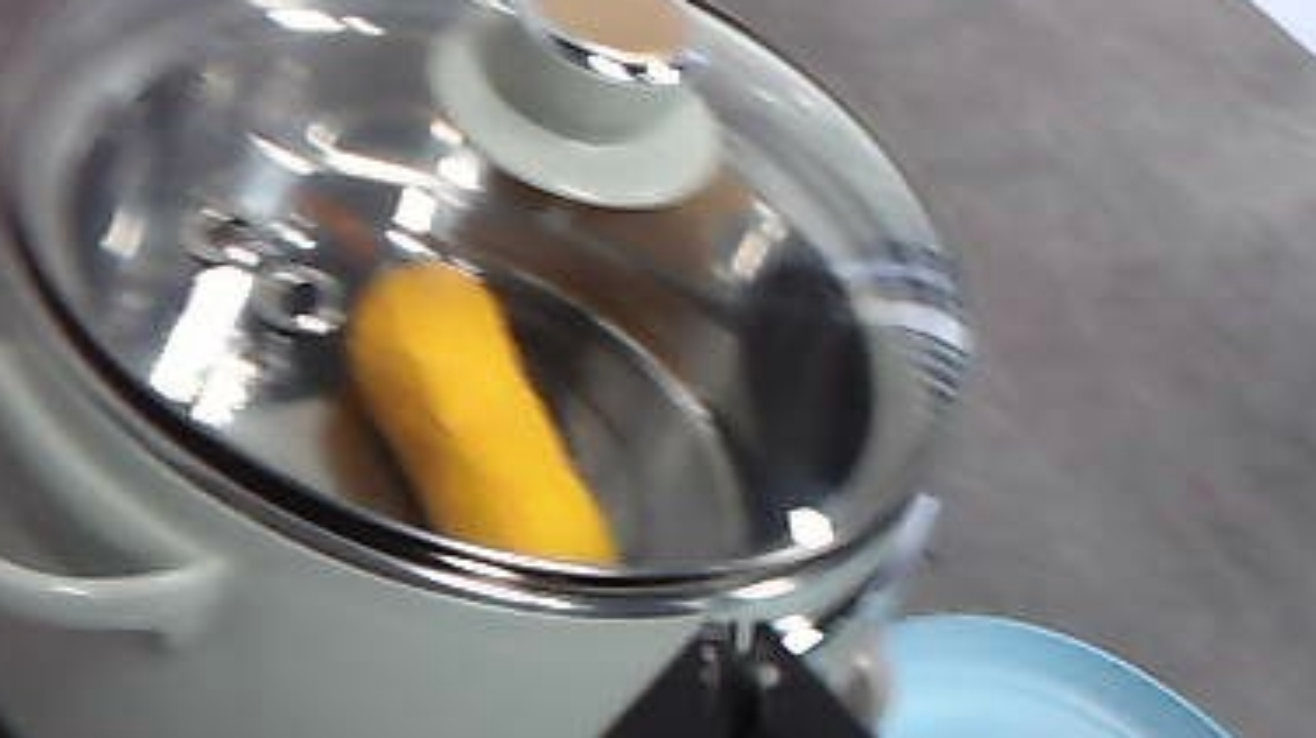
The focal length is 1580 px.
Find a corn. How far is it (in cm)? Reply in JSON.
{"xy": [481, 417], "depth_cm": 41.7}
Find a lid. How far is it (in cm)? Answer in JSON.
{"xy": [509, 180], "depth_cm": 38.2}
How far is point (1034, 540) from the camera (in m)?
0.594
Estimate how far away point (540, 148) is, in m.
0.363
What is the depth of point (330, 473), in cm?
45.6
